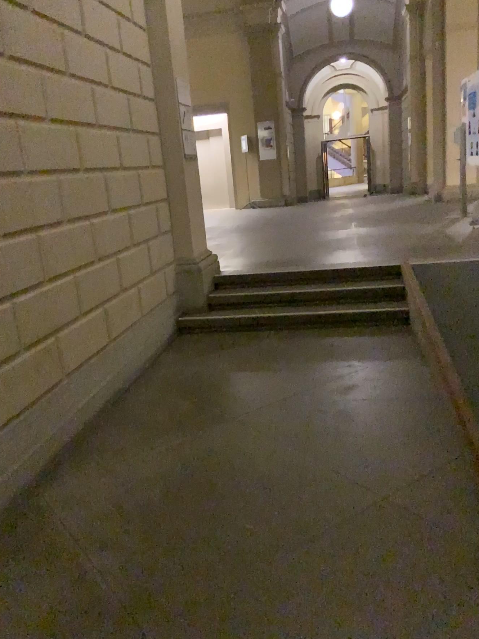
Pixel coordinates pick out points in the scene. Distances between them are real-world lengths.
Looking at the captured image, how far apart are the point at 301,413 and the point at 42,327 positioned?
1524 millimetres

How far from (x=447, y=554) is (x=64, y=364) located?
6.98 ft

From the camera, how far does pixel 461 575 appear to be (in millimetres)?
1958

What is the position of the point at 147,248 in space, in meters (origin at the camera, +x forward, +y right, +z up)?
(4.63, -0.74, 0.57)

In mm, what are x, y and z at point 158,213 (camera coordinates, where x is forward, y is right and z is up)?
(4960, -700, 919)

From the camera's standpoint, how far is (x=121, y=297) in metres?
4.03

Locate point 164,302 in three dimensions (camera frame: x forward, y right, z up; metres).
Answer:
(4.96, -0.65, 0.15)

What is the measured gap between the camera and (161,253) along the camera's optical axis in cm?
498

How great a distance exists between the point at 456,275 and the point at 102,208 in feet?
9.69

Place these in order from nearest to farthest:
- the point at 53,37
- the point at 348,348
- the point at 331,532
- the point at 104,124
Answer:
1. the point at 331,532
2. the point at 53,37
3. the point at 104,124
4. the point at 348,348

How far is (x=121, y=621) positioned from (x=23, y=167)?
2.09 metres

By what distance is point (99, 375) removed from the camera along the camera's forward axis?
3.61 m

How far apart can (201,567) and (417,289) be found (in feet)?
10.2

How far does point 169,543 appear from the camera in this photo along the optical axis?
7.42ft

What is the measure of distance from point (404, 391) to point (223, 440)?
1193 mm

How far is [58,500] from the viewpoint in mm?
2640

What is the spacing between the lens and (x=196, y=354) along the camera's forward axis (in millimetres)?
4595

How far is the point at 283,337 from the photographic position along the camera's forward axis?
4.81 meters

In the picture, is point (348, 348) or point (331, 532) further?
point (348, 348)

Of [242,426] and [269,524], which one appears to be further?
[242,426]

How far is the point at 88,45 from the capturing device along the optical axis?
367 centimetres

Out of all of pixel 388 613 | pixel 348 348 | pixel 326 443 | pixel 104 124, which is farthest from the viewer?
pixel 348 348

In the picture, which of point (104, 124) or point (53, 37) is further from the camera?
point (104, 124)
